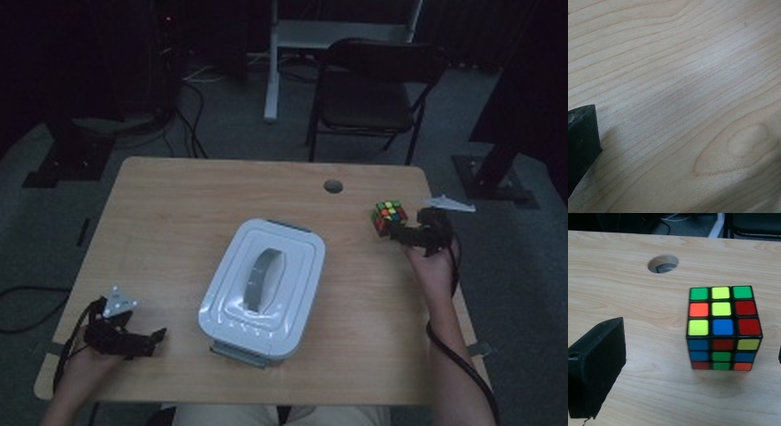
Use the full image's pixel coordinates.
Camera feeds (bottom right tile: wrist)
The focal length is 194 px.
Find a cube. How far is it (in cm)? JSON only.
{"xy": [723, 328], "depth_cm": 14.3}
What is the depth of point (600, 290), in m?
0.280
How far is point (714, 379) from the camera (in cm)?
17.8
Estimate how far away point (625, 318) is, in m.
0.240
